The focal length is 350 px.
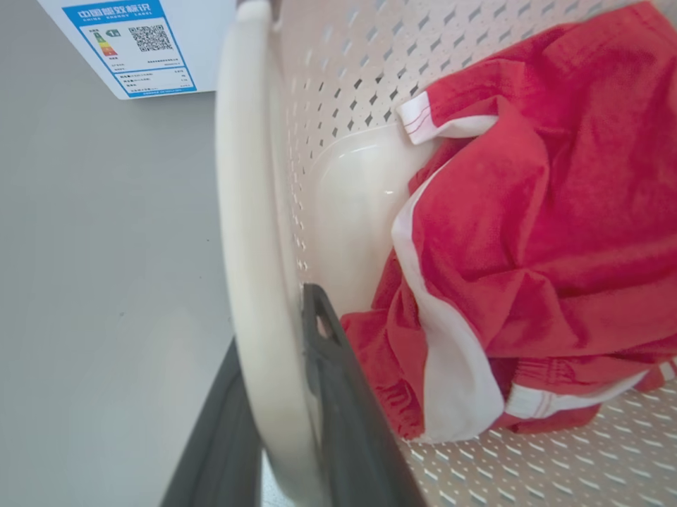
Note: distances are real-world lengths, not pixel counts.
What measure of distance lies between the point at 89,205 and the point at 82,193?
1.0 cm

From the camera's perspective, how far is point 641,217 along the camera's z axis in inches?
6.68

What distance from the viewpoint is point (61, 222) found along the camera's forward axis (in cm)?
21.7

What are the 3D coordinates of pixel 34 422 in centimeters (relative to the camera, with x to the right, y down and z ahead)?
(-21.0, 11.9, 20.9)

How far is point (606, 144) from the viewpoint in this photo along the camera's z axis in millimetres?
175

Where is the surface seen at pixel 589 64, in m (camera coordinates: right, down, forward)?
(0.123, -0.093, 0.176)

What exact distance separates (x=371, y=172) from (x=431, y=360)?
12.1 cm

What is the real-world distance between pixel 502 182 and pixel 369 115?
86 mm

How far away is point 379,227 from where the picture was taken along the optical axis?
8.61 inches

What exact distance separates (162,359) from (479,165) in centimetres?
23.0

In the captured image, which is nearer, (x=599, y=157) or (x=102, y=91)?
(x=599, y=157)

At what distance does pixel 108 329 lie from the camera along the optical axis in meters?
0.221

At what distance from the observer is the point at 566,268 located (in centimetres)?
17.6

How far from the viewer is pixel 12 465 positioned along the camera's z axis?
0.202 m

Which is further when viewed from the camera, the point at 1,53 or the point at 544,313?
the point at 1,53

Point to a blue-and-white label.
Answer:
(138, 46)

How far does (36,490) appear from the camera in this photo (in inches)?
7.93

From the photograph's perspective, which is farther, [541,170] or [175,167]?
[175,167]
